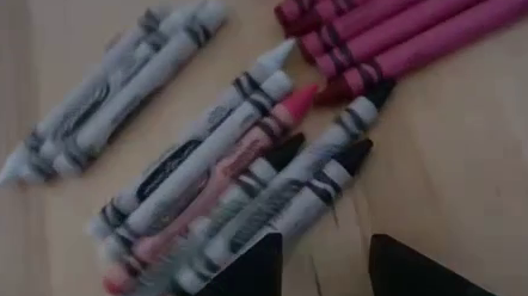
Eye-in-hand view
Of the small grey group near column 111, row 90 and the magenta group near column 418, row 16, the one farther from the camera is the small grey group.
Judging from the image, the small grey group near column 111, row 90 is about 4 inches long.
